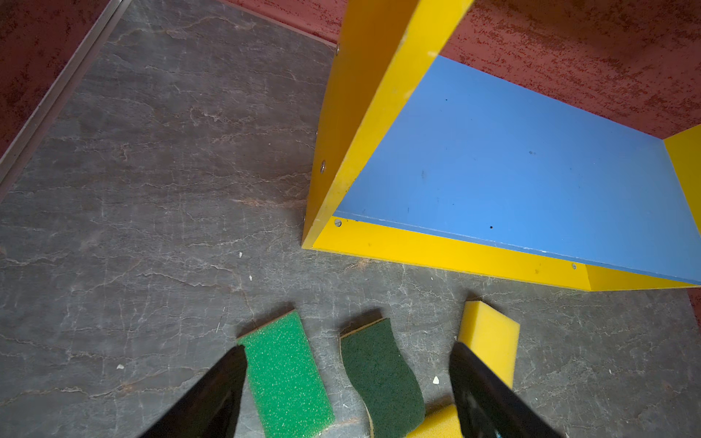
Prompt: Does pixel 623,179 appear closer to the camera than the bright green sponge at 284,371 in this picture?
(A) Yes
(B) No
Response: (B) No

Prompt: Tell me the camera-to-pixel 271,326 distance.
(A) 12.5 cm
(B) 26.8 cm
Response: (B) 26.8 cm

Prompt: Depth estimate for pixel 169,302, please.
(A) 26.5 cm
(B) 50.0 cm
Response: (A) 26.5 cm

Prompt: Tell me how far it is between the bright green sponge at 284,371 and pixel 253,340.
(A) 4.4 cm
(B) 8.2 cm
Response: (A) 4.4 cm

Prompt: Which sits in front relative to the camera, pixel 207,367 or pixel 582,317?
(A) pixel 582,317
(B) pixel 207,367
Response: (B) pixel 207,367

